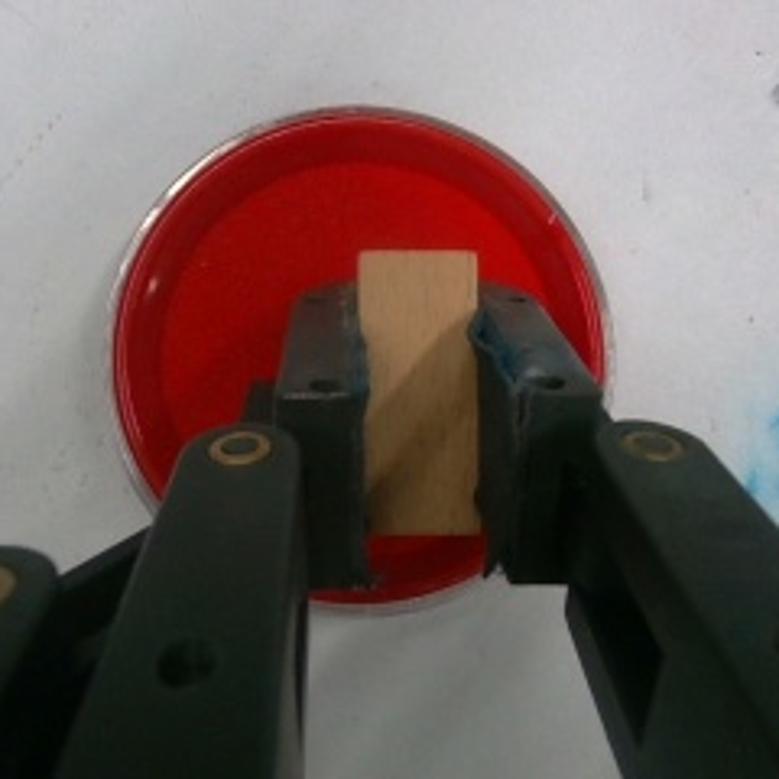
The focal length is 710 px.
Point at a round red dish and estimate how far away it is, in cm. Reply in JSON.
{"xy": [342, 183], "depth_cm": 11.2}
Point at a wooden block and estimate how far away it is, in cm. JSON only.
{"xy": [417, 284], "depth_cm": 9.5}
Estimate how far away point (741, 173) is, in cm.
12.6
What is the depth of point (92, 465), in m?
0.121
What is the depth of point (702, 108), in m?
0.126
